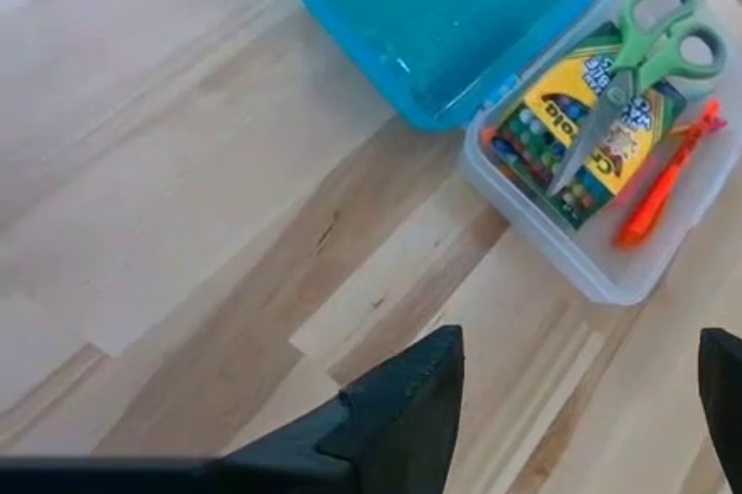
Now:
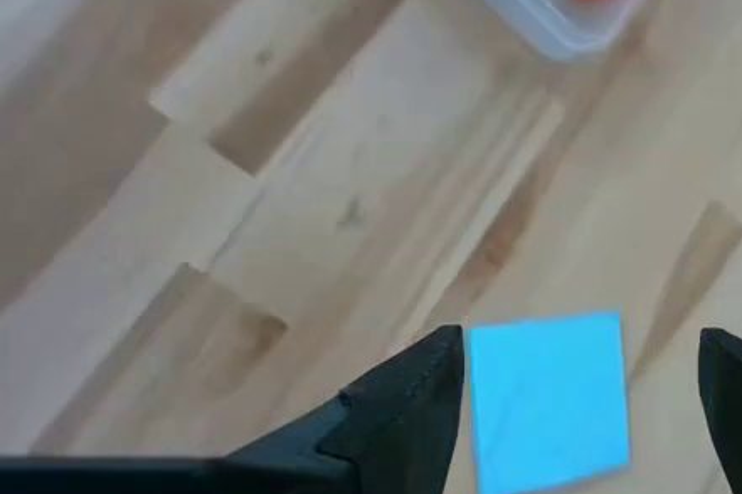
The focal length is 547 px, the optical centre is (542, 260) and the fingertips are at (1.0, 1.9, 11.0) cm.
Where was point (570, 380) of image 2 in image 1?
out of view
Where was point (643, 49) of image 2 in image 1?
[663, 291]
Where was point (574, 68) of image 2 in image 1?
[609, 308]
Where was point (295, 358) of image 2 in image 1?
out of view
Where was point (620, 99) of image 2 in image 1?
[645, 332]
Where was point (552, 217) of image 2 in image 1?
[590, 432]
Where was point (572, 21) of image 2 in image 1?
[606, 274]
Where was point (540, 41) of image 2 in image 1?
[585, 287]
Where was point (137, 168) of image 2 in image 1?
[274, 396]
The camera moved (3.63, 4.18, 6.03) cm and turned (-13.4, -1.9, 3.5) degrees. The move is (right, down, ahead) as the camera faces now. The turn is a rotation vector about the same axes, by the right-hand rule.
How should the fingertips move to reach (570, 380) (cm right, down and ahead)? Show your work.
Match in image 1: out of view, so can't triangulate
Depth by eye ≈ 25.9 cm
Right of the camera = (x − centre x) × depth ÷ focal length = (570 − 542) × 25.9 ÷ 547 = 1.3 cm
Down from the camera = (y − centre y) × depth ÷ focal length = (380 − 260) × 25.9 ÷ 547 = 5.7 cm
From the fingertips = (right, down, depth) − fingertips = (1.3, 5.7, 25.9) − (1.0, 1.9, 11.0) = (0.3, 3.8, 14.9) cm
Would closing now pinch that exact spot? no
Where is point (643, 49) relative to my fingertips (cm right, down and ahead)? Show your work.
Match in image 1: (663, 291)
Lens distortion: small
Corrected for the turn = (663, 291) rotated by (13.4, 1.9, -3.5) degrees = (682, 154)
Parallax in y = 154 − 49 = 105 px
Pixels from centre = 154 − 260 = -106 px
Depth = (focal length × move down − pixels from centre × move ahead) ÷ parallax = (547 × 4.18 − (-106) × 6.03) ÷ 105 = (2286.46 − (-639.18)) ÷ 105 = 2925.64 ÷ 105 = 27.9 cm
Right of the camera = (x − centre x) × depth ÷ focal length = (643 − 542) × 27.9 ÷ 547 = 5.2 cm
Down from the camera = (y − centre y) × depth ÷ focal length = (49 − 260) × 27.9 ÷ 547 = -10.8 cm
From the fingertips = (right, down, depth) − fingertips = (5.2, -10.8, 27.9) − (1.0, 1.9, 11.0) = (4.2, -12.7, 16.9) cm
Would closing now pinch that exact spot? no
